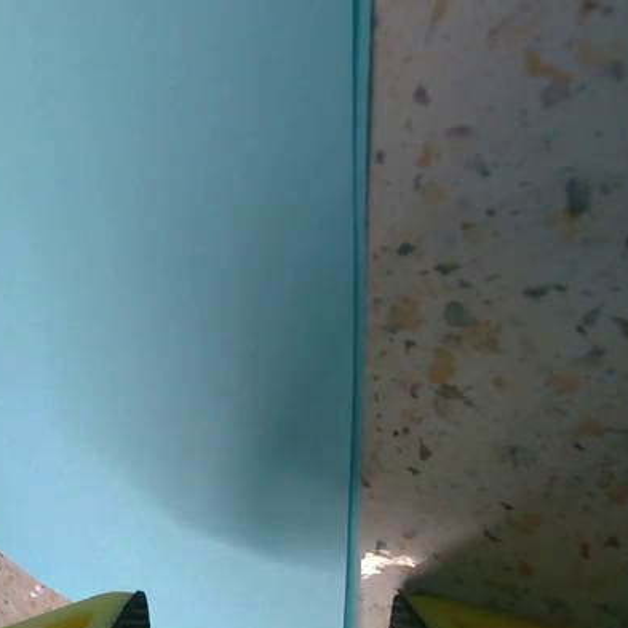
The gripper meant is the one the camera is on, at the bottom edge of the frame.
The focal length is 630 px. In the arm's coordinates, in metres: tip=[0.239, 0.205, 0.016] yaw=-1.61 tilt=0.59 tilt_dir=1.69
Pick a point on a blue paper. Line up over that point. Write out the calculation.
Blue paper: pixel (122, 184)
Going straight down, the gripper lands at: (306, 576)
Offset right in the image ~ -0.028 m
Offset up in the image ~ 0.058 m
Image right, in the arm's axes = (cos(yaw), sin(yaw)) = (cos(-1.61), sin(-1.61)) = (-0.039, -0.999)
Image up, in the arm's axes = (-sin(yaw), cos(yaw)) = (0.999, -0.039)
Move = offset right * image right + offset up * image up = -0.028 * (-0.039, -0.999) + 0.058 * (0.999, -0.039) = (0.059, 0.026) m
Goal = tip + move = (0.239, 0.205) + (0.059, 0.026) = (0.298, 0.231) m
Length of the move = sqrt(0.059**2 + 0.026**2) = 0.064 m
Lined up already (within 0.02 m)? 0.064 >= 0.02, so no
